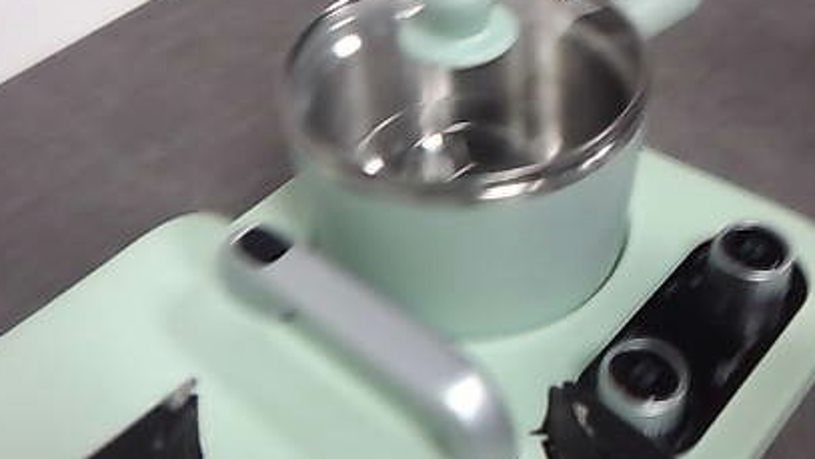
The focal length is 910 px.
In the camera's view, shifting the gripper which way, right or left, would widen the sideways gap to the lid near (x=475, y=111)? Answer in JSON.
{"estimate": "left"}
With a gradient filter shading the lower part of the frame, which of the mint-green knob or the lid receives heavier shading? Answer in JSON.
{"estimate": "the lid"}
